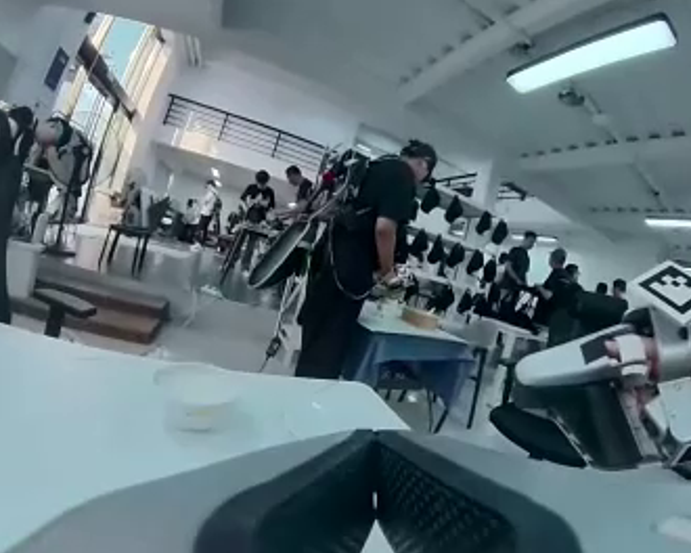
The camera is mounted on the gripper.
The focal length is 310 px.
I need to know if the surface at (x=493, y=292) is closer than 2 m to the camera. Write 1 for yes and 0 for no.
0
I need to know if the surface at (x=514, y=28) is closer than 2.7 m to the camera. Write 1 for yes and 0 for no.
1
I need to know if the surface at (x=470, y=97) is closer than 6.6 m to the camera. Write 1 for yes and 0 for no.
1
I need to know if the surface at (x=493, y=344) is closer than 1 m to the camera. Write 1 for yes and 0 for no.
0
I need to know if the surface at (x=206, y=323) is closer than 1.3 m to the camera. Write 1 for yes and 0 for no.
0
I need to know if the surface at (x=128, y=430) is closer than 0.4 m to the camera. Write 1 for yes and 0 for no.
1
